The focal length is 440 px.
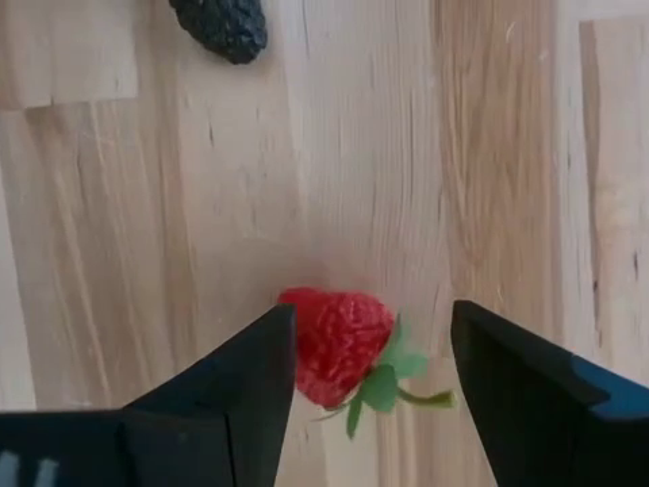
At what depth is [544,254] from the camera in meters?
0.132

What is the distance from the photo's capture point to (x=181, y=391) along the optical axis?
0.208 ft

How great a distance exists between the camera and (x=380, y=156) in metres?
0.130

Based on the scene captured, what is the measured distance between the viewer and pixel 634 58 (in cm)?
12.7

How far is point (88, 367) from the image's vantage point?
5.37 inches

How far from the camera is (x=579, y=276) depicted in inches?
5.20

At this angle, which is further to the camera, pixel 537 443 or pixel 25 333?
pixel 25 333

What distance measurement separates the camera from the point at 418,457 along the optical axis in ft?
0.450

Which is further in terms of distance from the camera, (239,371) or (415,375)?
(415,375)

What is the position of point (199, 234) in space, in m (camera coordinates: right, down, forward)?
(-0.037, -0.003, 0.133)

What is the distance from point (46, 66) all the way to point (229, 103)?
0.054m

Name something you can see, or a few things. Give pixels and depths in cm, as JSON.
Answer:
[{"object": "red strawberry", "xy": [337, 344], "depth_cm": 10.7}, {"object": "dark berry", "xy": [222, 25], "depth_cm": 11.4}]

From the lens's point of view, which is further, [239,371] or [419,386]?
[419,386]

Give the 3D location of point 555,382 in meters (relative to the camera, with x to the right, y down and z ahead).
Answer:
(0.034, 0.021, 0.063)

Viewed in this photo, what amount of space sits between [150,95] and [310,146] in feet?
0.162

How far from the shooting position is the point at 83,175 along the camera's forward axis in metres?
0.132
